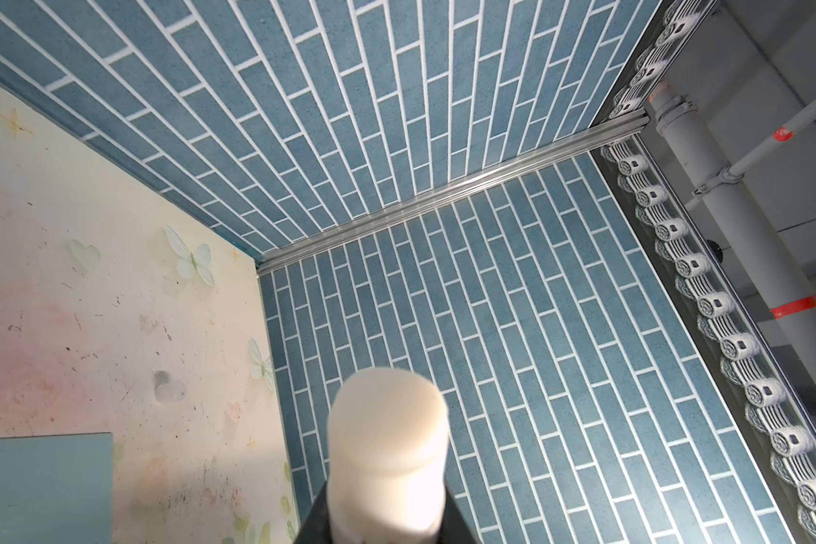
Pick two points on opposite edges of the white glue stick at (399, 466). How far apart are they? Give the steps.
True span ≈ 2.1 cm
Endpoints: (330, 466), (445, 467)
Span in pixels = √((445 − 330)² + (467 − 466)²) = 115 px
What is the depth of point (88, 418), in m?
0.33
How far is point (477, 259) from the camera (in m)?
0.74
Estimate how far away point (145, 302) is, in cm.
43.9
